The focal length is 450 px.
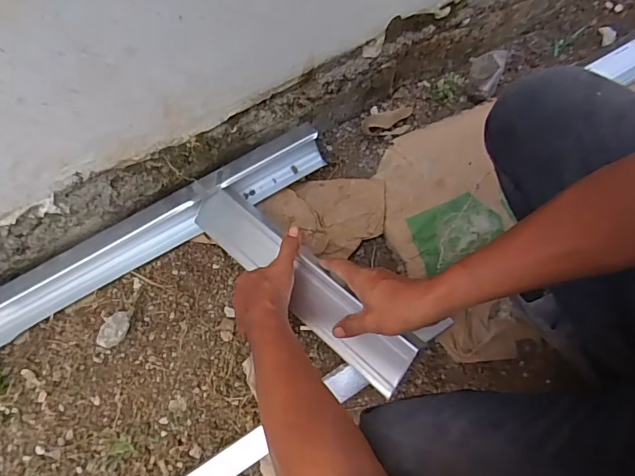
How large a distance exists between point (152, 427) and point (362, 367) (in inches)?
14.34

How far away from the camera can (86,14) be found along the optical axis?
1.362 ft

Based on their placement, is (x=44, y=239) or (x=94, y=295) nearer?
(x=44, y=239)

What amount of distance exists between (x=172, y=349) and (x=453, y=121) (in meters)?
0.602

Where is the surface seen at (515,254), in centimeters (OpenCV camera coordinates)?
(19.1, 1.6, 43.6)

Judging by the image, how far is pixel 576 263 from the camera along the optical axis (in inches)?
16.29

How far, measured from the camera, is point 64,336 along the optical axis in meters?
0.711

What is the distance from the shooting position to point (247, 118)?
674 mm

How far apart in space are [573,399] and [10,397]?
0.784 m

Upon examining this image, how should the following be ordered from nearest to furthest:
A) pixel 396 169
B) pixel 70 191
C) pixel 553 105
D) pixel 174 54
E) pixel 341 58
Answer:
pixel 553 105
pixel 174 54
pixel 70 191
pixel 341 58
pixel 396 169

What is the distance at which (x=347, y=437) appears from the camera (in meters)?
0.359

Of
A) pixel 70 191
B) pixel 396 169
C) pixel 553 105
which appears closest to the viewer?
pixel 553 105

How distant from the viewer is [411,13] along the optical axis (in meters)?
0.679

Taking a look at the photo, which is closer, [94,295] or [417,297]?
[417,297]

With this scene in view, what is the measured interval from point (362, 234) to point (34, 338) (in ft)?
1.797

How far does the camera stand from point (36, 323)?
70.3 cm

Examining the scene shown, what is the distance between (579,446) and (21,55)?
60.5cm

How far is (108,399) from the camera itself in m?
0.702

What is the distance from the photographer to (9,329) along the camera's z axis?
685mm

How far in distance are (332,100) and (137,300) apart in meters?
0.450

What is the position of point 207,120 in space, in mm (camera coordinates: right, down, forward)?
(-154, -166, 635)

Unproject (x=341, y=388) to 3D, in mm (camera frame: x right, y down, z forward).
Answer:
(34, 211, 635)
